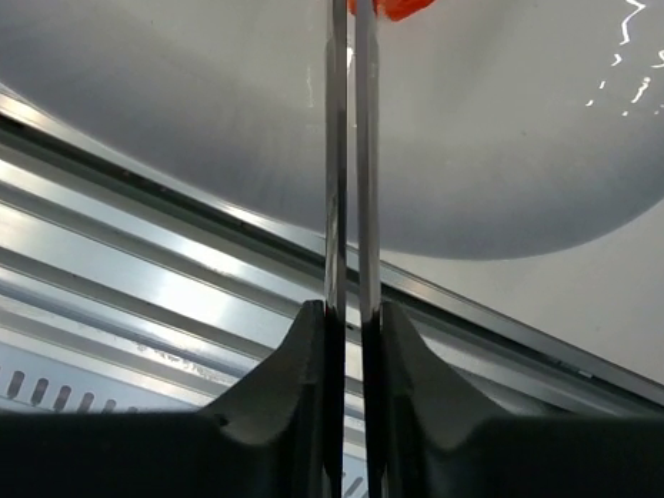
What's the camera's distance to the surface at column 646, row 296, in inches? approximately 10.8 inches
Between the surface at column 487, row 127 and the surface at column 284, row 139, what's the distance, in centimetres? approximately 8.1 centimetres
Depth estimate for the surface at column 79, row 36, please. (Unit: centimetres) approximately 18.7 centimetres
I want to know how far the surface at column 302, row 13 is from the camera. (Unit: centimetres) approximately 19.7 centimetres
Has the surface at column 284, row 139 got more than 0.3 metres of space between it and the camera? no
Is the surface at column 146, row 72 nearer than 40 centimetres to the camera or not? yes
